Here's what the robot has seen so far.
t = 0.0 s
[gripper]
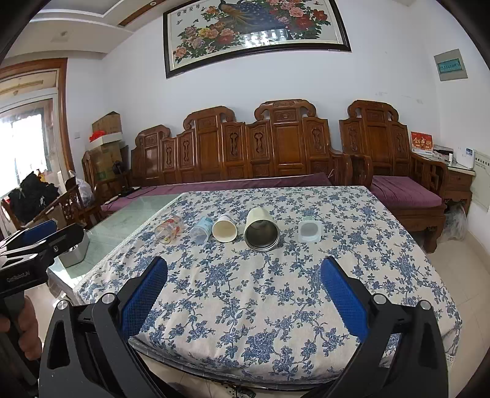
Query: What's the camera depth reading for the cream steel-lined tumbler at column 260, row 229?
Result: Approximately 487 mm.
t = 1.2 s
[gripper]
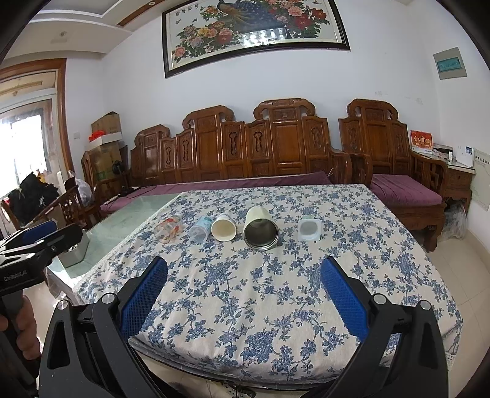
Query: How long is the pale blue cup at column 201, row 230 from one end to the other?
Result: Approximately 93 mm.
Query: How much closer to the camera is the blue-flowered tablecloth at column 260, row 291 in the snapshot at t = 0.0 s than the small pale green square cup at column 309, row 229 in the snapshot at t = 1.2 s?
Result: 122 mm.
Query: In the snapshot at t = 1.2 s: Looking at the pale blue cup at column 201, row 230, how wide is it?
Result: Approximately 56 mm.
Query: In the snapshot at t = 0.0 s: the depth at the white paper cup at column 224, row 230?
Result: Approximately 542 mm.
